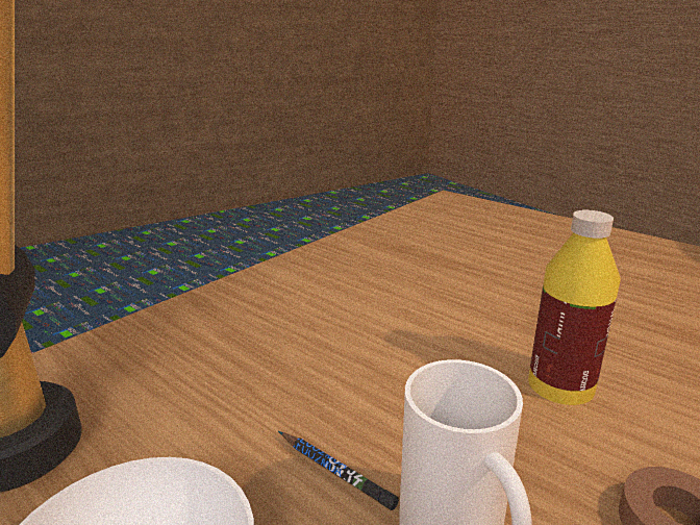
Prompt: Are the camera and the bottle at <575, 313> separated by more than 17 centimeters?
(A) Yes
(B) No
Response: (A) Yes

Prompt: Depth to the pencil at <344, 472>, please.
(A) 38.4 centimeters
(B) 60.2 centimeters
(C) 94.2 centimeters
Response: (A) 38.4 centimeters

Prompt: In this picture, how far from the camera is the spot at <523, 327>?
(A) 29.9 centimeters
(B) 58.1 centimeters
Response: (B) 58.1 centimeters

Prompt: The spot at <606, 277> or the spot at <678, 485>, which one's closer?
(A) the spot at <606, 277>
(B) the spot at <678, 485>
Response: (B) the spot at <678, 485>

